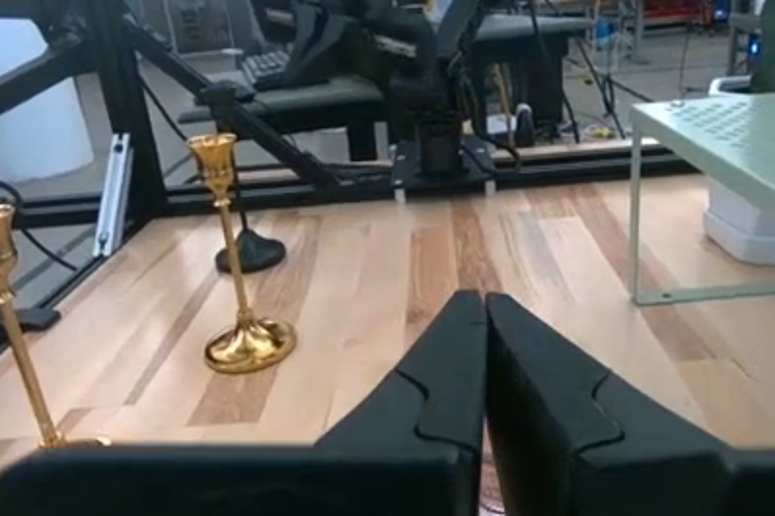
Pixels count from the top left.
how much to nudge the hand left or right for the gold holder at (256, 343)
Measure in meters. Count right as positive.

-0.132

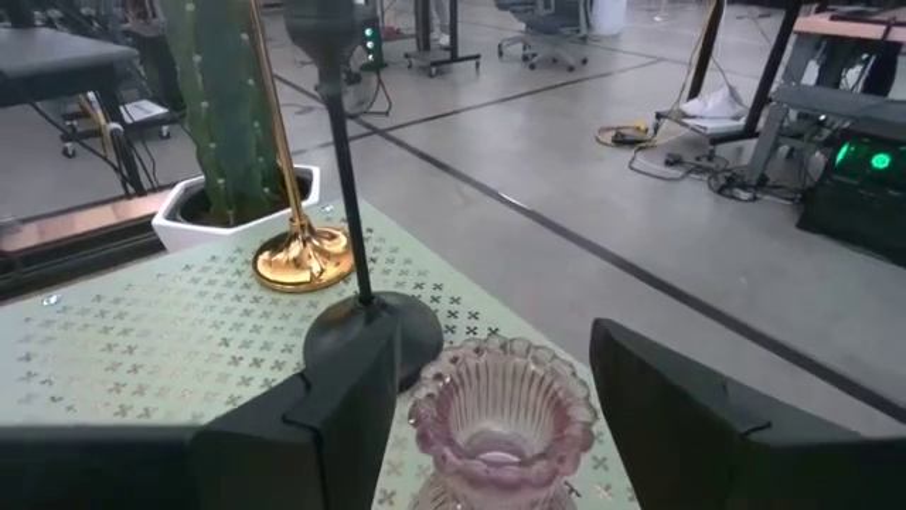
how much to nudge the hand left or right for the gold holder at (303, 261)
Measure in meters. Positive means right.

-0.098

